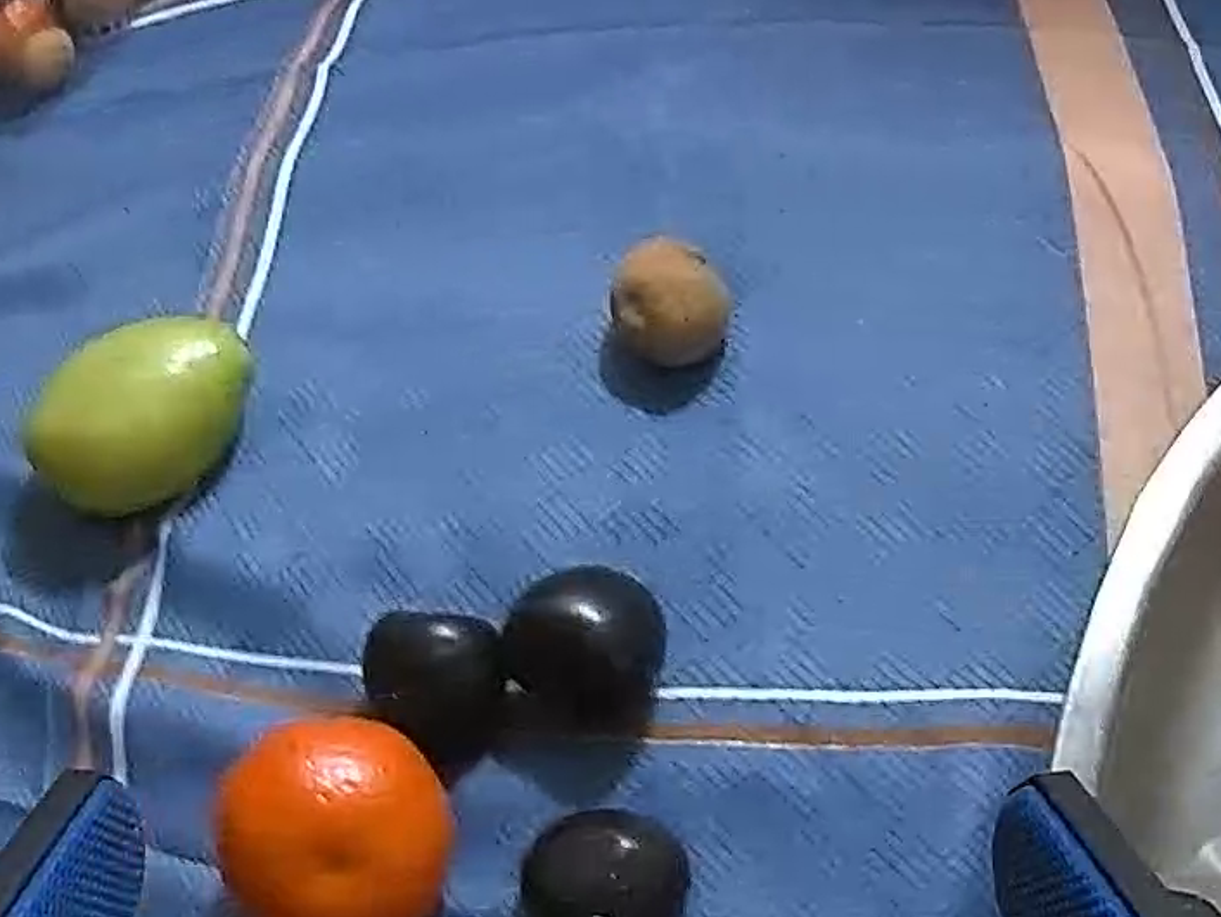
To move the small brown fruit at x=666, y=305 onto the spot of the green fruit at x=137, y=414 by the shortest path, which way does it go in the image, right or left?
Left.
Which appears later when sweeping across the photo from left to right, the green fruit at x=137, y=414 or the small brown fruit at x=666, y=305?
The small brown fruit.
